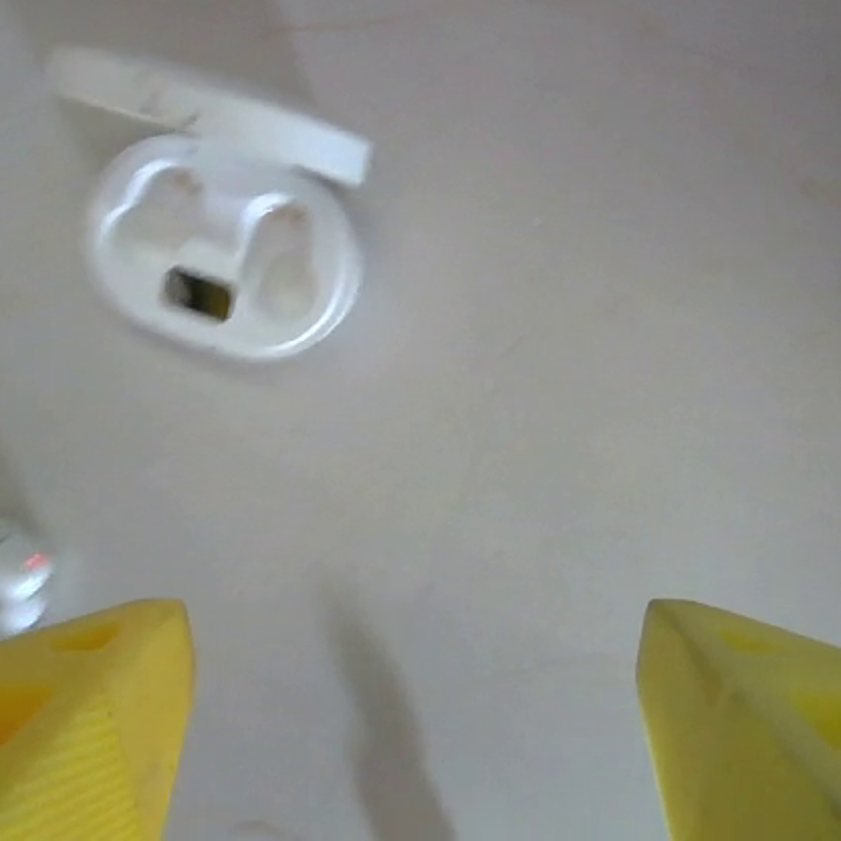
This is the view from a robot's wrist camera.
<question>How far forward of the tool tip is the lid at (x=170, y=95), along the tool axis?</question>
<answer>Estimated 6.0 centimeters.</answer>
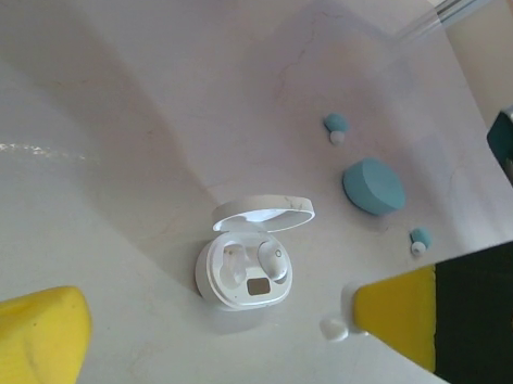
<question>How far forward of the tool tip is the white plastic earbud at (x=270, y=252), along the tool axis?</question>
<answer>Estimated 11.8 centimeters.</answer>
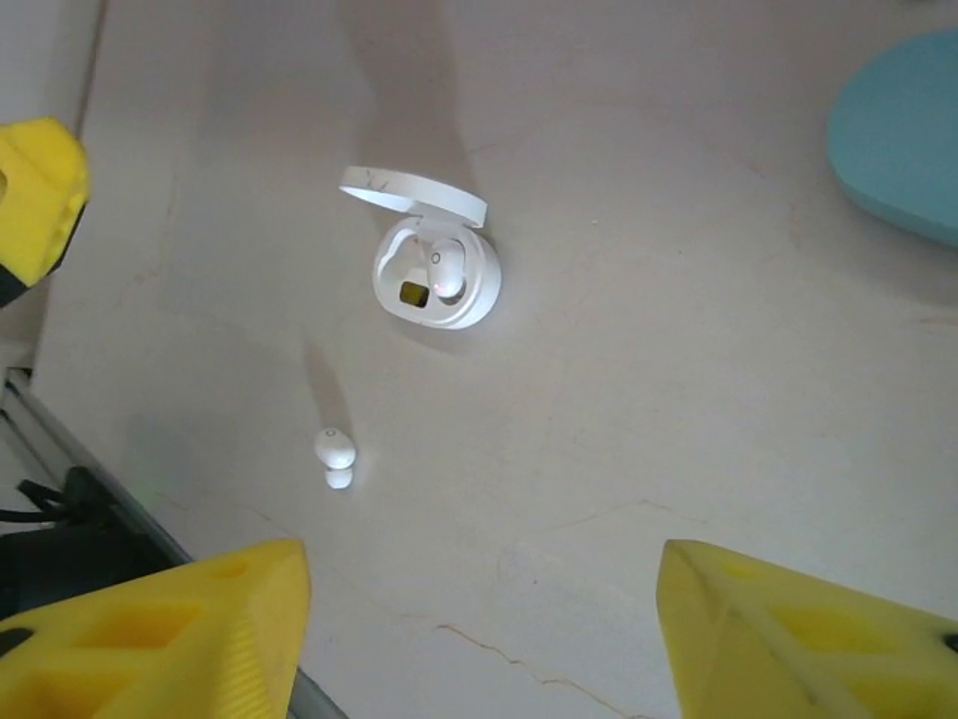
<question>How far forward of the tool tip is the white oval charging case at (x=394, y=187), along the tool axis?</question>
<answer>Estimated 12.9 centimeters.</answer>
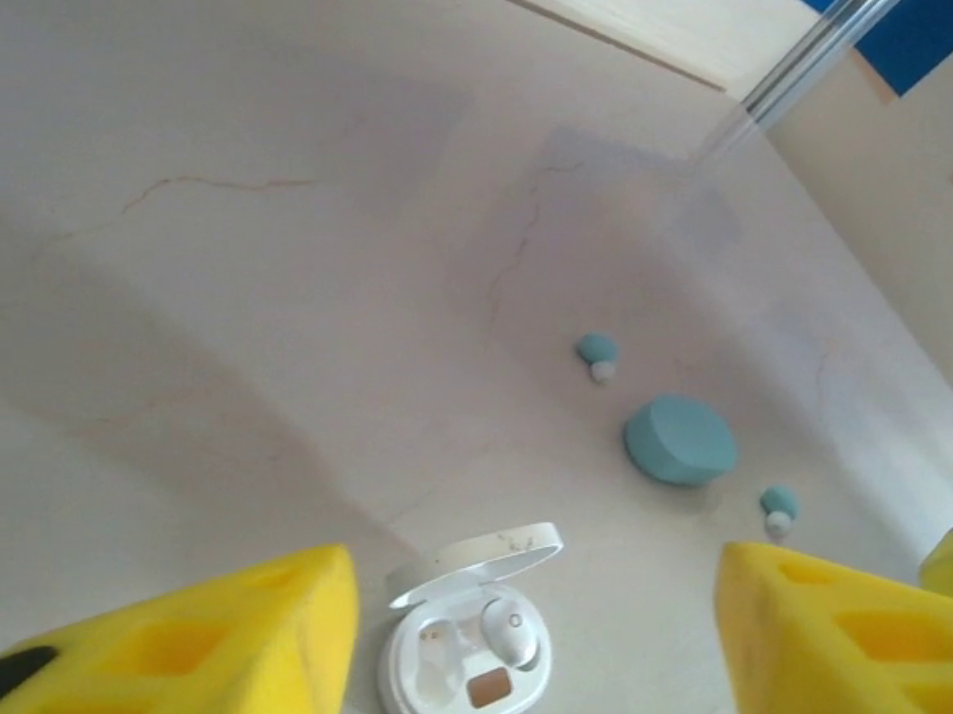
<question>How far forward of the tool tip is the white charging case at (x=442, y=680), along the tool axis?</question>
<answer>Estimated 6.0 centimeters.</answer>
